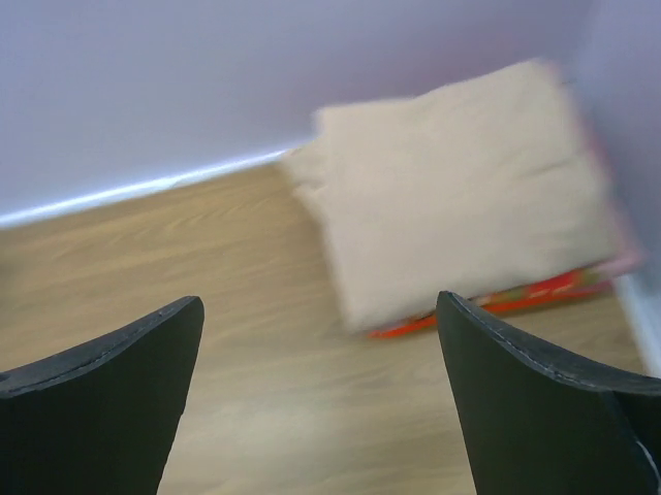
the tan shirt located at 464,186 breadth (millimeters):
245
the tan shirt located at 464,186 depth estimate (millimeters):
369
